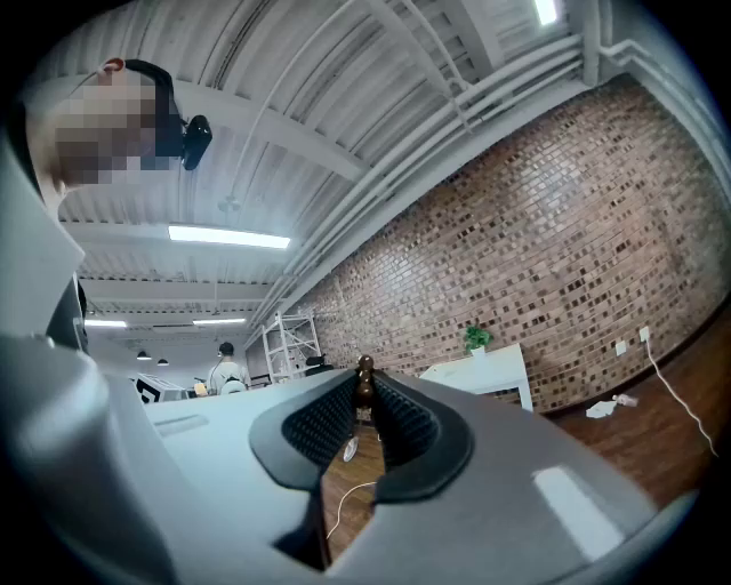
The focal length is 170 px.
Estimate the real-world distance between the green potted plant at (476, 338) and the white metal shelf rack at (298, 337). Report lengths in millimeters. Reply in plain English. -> About 3210mm apart.
